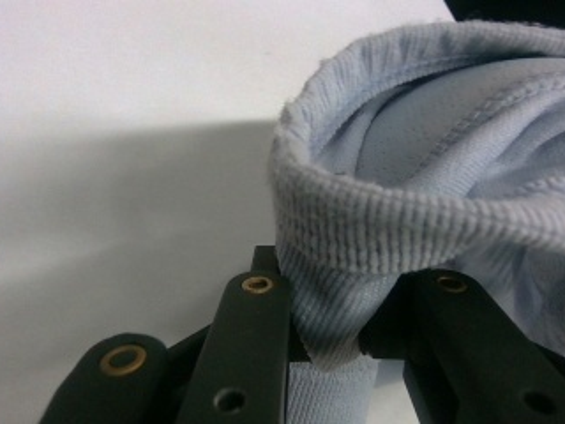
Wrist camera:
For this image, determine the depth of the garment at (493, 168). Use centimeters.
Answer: ~8.8 cm
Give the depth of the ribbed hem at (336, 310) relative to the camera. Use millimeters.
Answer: ~78 mm
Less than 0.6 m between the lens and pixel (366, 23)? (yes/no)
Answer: yes
